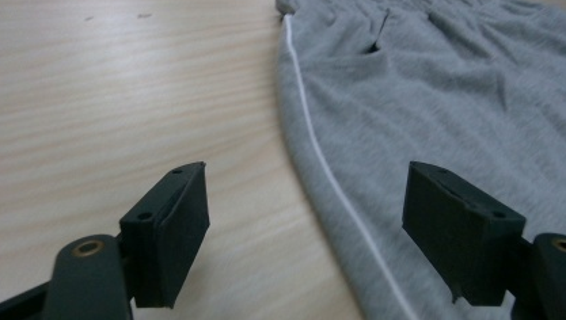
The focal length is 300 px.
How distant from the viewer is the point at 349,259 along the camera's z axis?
5.15 inches

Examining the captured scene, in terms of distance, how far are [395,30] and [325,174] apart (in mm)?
165

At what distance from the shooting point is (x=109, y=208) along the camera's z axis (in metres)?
0.122

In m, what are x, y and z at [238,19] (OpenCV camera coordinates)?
(-0.034, -0.107, 0.222)

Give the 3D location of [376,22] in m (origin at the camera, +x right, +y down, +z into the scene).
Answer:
(0.079, -0.116, 0.246)

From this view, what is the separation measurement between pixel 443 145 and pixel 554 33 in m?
0.239

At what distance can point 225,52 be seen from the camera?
0.644 ft

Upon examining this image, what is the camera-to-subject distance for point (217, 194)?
13.6cm

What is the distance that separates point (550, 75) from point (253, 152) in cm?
29.8

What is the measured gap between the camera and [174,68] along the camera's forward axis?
6.98 inches

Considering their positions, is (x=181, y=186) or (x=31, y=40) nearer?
(x=181, y=186)

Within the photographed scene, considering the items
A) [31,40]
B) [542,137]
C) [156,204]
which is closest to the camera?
[156,204]

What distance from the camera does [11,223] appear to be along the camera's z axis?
4.36 inches

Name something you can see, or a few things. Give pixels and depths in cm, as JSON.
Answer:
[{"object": "fabric", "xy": [436, 98], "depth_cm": 21.6}]

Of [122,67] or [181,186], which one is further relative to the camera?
[122,67]

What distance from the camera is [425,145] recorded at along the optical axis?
0.184m

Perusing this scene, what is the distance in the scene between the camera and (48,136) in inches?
5.29

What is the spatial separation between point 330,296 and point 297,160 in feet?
0.220
